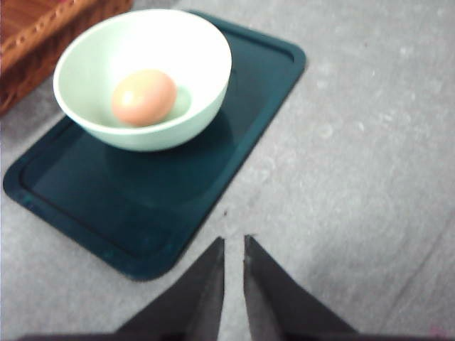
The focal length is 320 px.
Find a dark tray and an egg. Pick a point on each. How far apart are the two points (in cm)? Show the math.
Dark tray: pixel (133, 207), depth ≈ 24.6 cm
Egg: pixel (144, 96), depth ≈ 24.8 cm
Difference across the image ≈ 8.6 cm
Depth difference = 24.8 - 24.6 = 0.2 cm
Distance = √(difference across the image² + depth difference²) = √(8.6² + 0.2²) = 8.6 cm
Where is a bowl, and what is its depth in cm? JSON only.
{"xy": [174, 42], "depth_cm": 28.4}
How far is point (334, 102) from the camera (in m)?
0.300
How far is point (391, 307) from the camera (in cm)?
21.0
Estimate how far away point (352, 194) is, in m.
0.252
